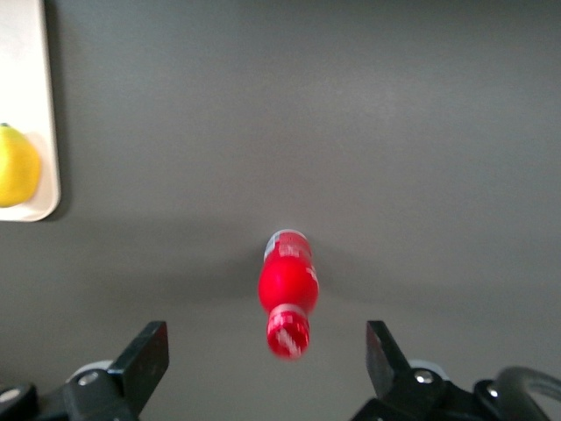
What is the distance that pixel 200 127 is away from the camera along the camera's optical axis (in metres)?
0.36

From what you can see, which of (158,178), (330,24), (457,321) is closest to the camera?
(330,24)

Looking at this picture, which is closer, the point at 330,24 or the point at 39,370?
the point at 330,24

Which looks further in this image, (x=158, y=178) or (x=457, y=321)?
(x=457, y=321)

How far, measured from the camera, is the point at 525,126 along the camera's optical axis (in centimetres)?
36.2

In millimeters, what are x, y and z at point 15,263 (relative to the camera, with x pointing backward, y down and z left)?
(-389, 61, 313)

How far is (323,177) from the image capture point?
0.37m

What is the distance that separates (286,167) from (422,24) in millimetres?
202

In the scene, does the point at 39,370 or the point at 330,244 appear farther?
the point at 39,370

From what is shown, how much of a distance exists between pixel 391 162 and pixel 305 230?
4.73 inches

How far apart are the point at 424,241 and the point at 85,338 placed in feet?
1.38

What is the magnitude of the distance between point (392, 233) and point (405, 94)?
0.15m

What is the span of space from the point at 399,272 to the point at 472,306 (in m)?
0.10

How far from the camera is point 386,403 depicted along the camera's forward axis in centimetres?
7.8

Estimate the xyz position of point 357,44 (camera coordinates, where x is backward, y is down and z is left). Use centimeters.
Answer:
(-34.7, -17.2, -7.5)

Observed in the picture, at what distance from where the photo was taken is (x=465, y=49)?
0.35 meters

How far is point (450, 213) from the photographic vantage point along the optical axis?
0.38 metres

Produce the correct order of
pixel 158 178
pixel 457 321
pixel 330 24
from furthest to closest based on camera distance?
1. pixel 457 321
2. pixel 158 178
3. pixel 330 24

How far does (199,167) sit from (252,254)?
0.372 feet

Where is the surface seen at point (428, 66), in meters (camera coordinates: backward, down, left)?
(-0.351, -0.152, -0.150)

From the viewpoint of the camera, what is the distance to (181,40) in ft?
1.14

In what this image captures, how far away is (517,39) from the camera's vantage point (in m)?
0.35

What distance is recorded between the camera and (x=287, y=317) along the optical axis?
0.22 m
